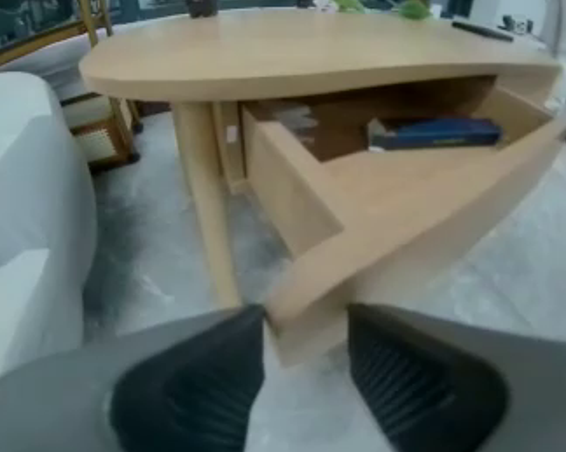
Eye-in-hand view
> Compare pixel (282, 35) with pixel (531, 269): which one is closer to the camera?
pixel (282, 35)
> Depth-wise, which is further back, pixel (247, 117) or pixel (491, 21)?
pixel (491, 21)
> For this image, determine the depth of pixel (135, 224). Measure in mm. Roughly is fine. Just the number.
645
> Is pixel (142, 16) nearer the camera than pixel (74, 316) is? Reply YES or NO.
NO
